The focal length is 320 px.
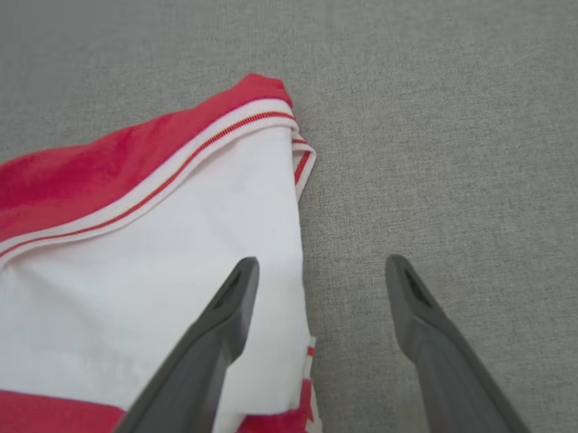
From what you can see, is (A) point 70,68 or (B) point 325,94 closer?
(B) point 325,94

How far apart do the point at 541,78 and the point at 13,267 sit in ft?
0.934

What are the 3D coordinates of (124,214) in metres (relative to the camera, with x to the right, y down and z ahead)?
(-0.077, -0.001, 0.154)

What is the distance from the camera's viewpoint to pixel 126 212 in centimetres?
15.5

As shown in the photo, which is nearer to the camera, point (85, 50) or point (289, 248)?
point (289, 248)

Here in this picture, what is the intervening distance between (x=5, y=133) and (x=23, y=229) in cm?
10.1

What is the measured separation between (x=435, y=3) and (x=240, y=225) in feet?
0.631

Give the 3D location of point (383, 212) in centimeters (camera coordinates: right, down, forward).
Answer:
(4.5, -0.2, 14.8)

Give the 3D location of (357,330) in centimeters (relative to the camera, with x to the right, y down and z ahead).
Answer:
(2.9, 4.9, 13.4)

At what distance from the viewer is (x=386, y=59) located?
180mm

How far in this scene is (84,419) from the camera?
128mm

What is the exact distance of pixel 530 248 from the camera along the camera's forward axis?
13.2 centimetres

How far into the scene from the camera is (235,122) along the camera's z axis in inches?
5.85

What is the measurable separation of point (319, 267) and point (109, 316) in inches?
3.62

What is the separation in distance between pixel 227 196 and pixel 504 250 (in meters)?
0.129

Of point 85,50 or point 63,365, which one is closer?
point 63,365

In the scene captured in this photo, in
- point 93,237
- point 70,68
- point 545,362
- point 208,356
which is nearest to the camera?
point 208,356

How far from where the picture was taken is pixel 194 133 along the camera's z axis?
0.153 metres

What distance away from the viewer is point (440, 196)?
0.480 feet

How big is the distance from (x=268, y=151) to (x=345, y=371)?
101mm

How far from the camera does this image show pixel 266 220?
139 mm

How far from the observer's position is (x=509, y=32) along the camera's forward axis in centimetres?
17.5

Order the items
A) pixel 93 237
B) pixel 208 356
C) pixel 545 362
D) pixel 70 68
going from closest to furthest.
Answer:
1. pixel 208 356
2. pixel 545 362
3. pixel 93 237
4. pixel 70 68
